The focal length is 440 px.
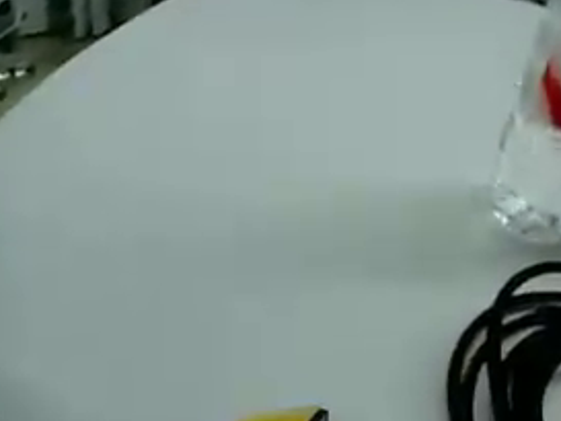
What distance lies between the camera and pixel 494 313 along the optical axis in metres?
0.144

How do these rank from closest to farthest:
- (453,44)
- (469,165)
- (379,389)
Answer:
(379,389), (469,165), (453,44)

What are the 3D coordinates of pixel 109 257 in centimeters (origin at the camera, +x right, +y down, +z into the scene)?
(-8.2, 2.0, 19.2)

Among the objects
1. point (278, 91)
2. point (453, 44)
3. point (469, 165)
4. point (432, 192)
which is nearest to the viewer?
point (432, 192)

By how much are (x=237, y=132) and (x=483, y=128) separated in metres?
0.171

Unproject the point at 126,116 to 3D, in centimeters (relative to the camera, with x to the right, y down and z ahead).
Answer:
(-11.6, -6.4, 29.6)

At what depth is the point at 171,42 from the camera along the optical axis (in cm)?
42.1

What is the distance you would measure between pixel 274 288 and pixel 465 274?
0.082m

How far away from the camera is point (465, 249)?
0.187m

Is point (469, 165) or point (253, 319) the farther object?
point (469, 165)

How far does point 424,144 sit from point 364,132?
0.128 feet

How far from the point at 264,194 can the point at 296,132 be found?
0.213 feet

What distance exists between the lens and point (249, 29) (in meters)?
0.446

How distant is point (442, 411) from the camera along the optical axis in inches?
4.99

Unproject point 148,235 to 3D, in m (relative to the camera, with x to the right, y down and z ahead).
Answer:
(-0.064, 0.010, 0.202)

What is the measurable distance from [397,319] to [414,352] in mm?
16

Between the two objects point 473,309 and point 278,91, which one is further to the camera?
point 278,91

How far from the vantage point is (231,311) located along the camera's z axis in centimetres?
16.7

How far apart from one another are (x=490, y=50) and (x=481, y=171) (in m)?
0.278

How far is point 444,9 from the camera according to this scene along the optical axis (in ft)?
1.918

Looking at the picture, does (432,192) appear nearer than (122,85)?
Yes

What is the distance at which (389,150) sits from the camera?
0.835ft

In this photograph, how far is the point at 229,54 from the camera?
384mm
